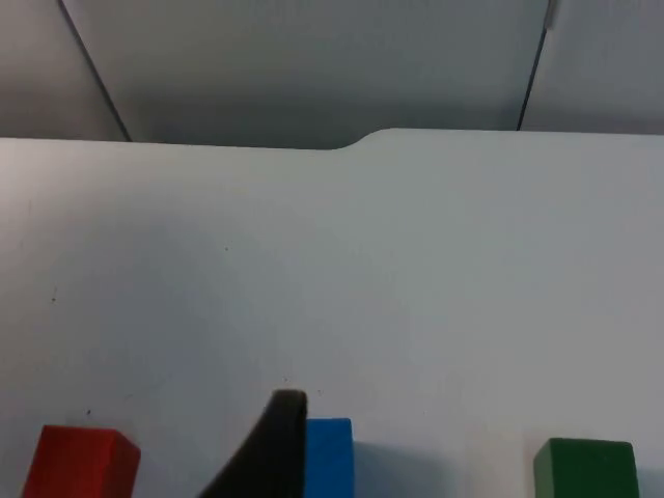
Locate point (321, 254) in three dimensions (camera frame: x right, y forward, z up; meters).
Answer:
(-0.008, 0.528, 0.010)

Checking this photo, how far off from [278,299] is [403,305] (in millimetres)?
100

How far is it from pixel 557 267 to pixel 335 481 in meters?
0.254

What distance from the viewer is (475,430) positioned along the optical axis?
17.38 inches

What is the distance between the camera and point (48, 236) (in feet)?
1.829

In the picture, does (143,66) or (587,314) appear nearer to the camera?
(587,314)

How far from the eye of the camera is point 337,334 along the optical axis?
488 millimetres

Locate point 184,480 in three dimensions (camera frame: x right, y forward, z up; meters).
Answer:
(-0.100, 0.436, -0.147)

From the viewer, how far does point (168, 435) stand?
0.454m

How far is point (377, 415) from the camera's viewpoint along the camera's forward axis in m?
0.451

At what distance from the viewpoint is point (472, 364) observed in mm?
467

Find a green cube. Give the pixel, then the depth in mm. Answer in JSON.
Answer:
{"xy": [586, 470], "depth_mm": 374}

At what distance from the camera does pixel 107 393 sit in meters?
0.474

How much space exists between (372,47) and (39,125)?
0.375 meters

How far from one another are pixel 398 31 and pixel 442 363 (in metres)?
0.281

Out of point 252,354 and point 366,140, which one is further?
point 366,140

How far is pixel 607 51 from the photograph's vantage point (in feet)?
1.758

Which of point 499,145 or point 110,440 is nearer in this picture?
point 110,440
